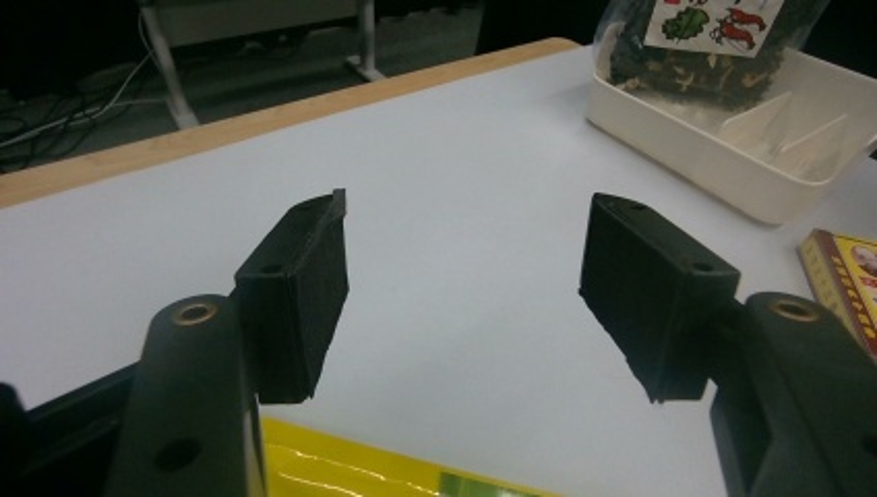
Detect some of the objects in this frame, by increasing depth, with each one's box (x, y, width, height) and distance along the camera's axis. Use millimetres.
1. yellow plastic packet: [263, 418, 293, 79]; 208 mm
2. yellow and red box: [798, 230, 79, 132]; 314 mm
3. white plastic tray: [587, 50, 290, 174]; 393 mm
4. clear bag of dried food: [596, 0, 231, 110]; 407 mm

